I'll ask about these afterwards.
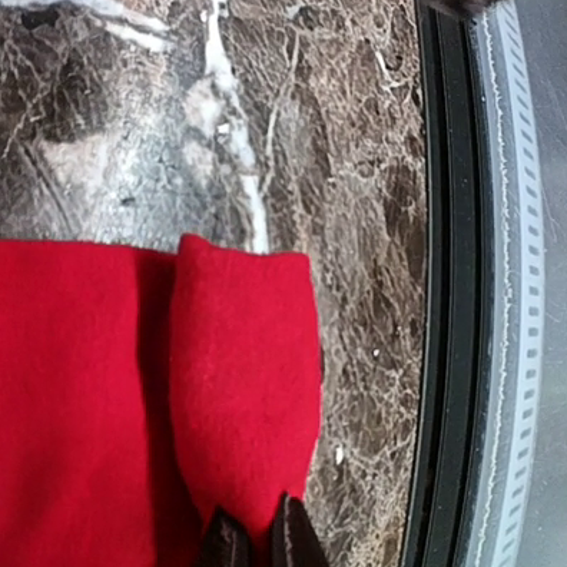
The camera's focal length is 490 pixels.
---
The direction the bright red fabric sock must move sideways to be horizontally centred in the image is right.
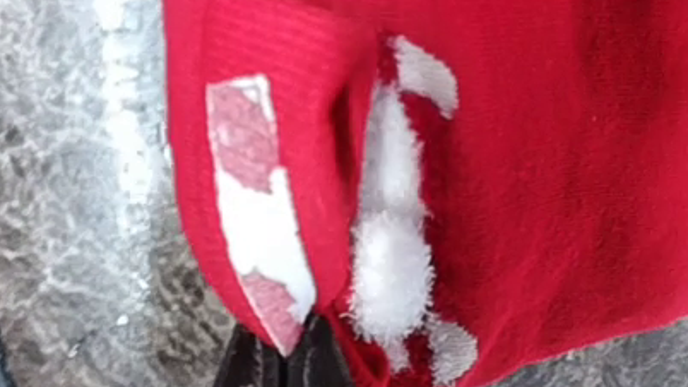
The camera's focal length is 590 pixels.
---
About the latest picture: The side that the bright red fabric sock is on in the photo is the right.
